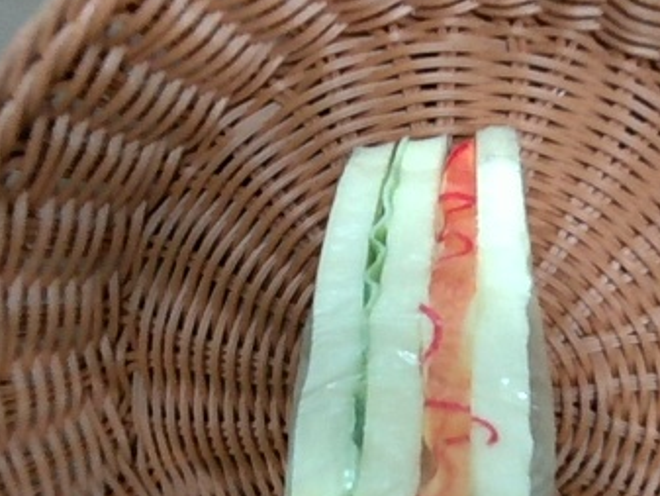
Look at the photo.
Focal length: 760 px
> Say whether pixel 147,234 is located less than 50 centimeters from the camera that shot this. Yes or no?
yes
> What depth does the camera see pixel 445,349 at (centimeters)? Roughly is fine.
Roughly 16 centimeters.
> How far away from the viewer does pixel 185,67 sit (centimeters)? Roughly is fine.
About 22 centimeters from the camera.
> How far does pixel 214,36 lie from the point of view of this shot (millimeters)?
It's 212 millimeters away.
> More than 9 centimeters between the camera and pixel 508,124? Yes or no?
yes
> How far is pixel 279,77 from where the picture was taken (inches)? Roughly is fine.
Estimated at 9 inches.
